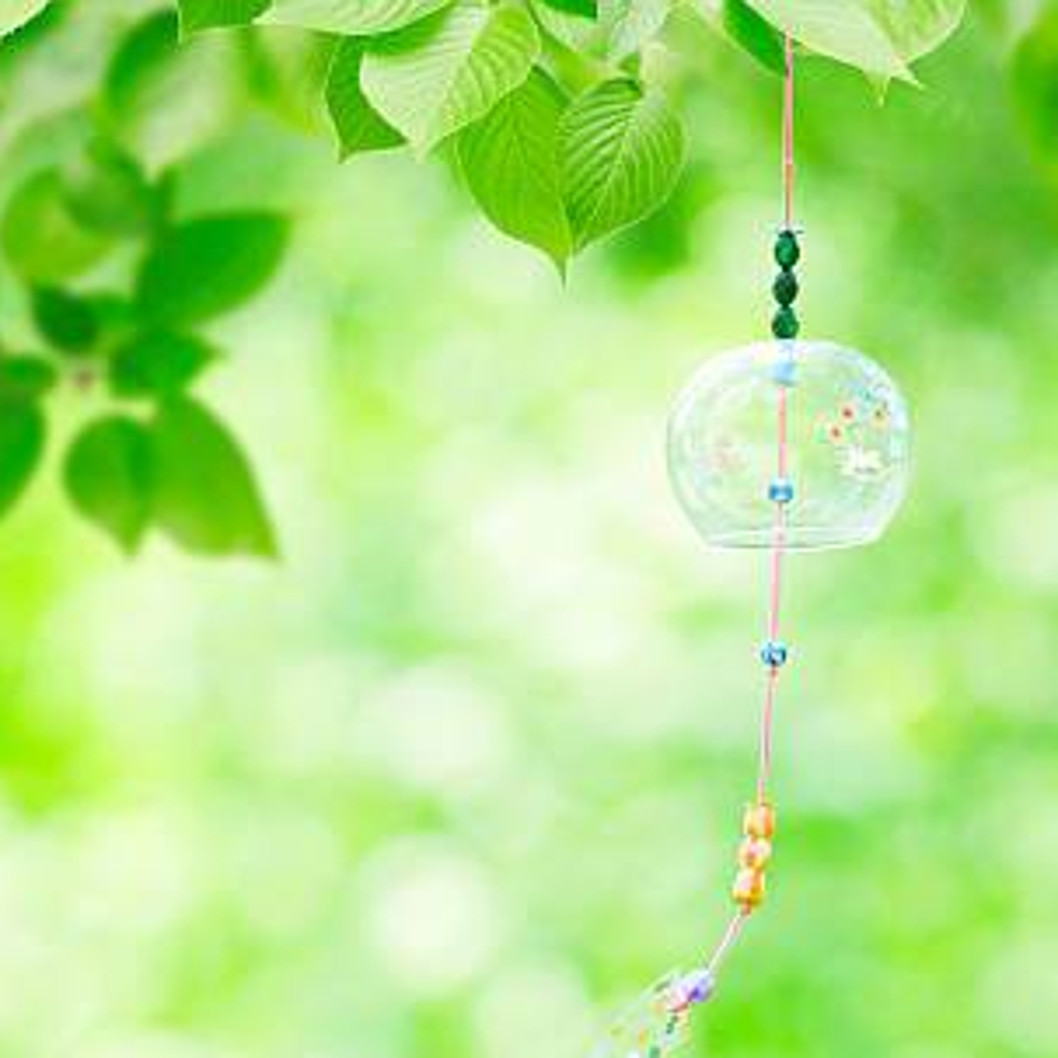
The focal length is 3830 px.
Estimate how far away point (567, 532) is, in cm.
140.0
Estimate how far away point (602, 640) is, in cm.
139.8
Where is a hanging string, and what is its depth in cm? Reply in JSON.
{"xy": [776, 556], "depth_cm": 128.8}
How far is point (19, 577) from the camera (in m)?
1.402
